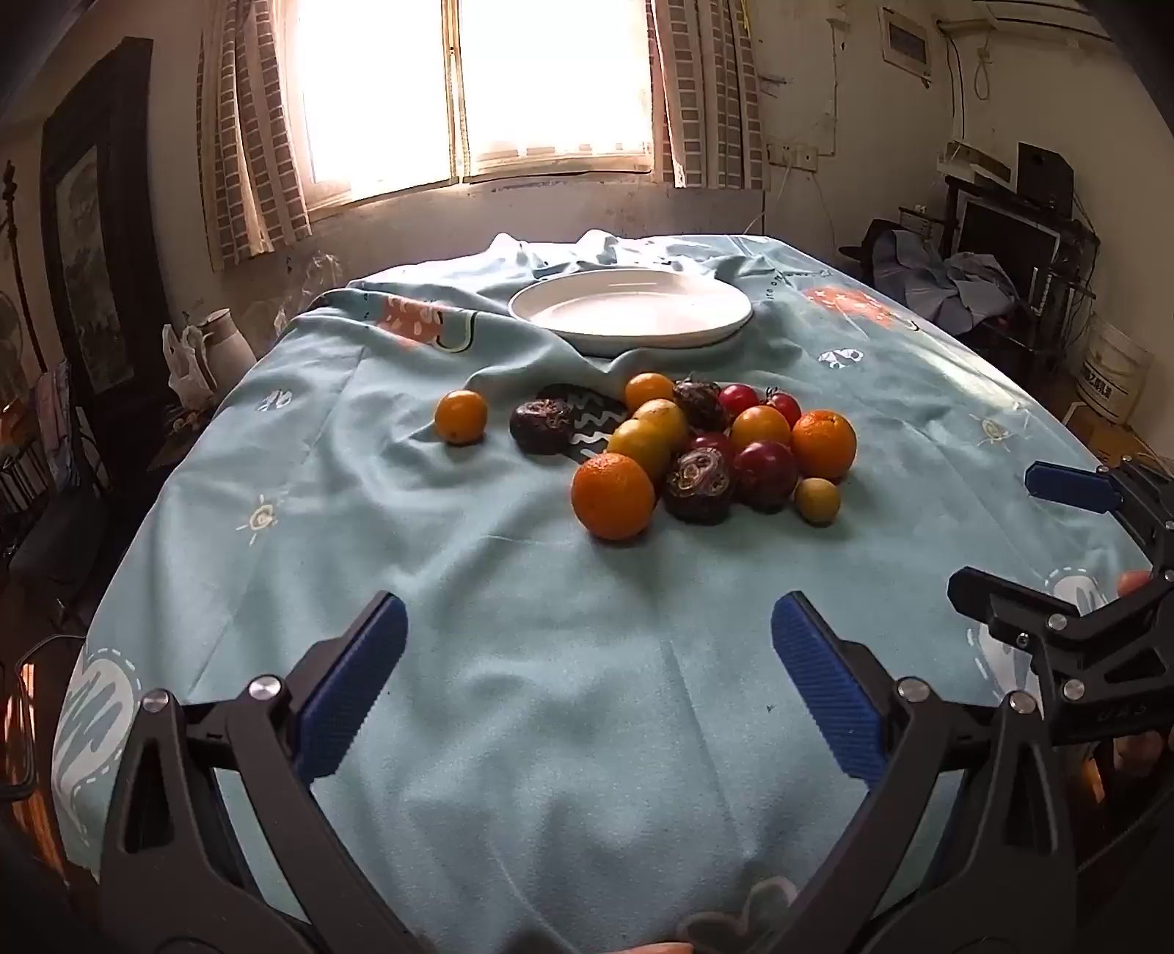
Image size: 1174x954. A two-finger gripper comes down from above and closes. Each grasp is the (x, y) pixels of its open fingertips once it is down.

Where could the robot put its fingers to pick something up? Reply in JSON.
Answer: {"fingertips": [[552, 499], [676, 525]]}

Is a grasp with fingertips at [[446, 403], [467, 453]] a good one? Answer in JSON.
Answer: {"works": true}

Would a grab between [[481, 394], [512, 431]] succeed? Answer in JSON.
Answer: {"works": false, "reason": "slips"}

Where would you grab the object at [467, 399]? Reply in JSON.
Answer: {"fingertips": [[426, 433], [497, 411]]}

